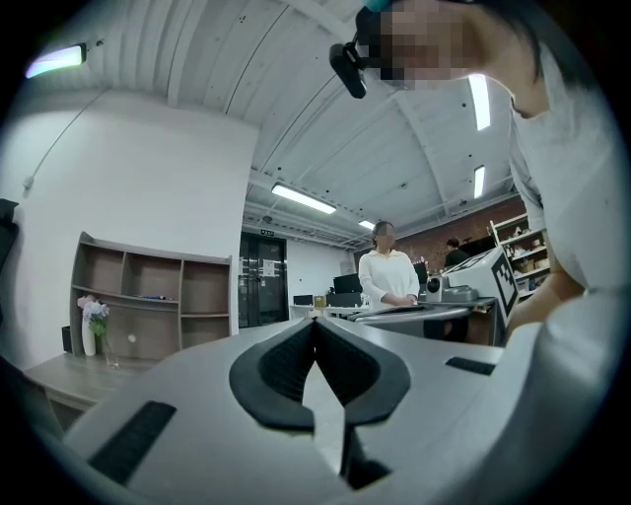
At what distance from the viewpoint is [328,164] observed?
1956 mm

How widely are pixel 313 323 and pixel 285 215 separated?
303.3 centimetres

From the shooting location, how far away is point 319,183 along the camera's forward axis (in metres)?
2.352

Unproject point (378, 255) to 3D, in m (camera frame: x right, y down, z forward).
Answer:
(0.518, 0.037, 1.163)

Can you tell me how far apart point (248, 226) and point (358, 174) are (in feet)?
8.253

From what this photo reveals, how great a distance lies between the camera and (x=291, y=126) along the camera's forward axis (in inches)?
54.29

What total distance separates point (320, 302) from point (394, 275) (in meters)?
1.959

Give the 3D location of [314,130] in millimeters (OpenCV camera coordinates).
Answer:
(-11, -1406, 1448)

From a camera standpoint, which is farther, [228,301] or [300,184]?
[300,184]

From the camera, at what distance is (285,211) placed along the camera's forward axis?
2929 mm

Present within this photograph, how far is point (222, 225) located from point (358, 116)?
1.763 metres

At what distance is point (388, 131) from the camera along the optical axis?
1427 millimetres

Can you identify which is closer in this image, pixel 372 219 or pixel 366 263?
pixel 366 263

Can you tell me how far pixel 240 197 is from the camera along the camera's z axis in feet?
3.325

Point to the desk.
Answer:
(44, 380)

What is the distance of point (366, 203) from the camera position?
294.4 cm

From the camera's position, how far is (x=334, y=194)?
8.686 ft

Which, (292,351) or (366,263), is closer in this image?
(292,351)
